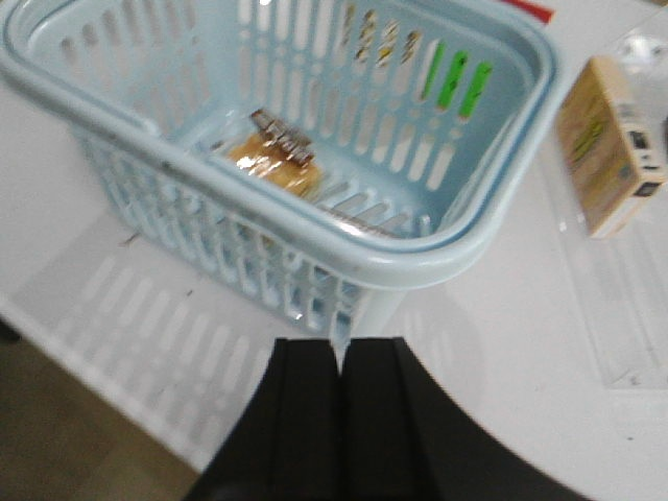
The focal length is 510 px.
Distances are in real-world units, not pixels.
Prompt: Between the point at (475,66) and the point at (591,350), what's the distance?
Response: 247 millimetres.

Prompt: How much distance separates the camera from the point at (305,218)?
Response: 240 millimetres.

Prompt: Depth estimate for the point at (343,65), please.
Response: 422 millimetres.

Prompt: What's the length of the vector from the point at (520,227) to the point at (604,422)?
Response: 180 millimetres.

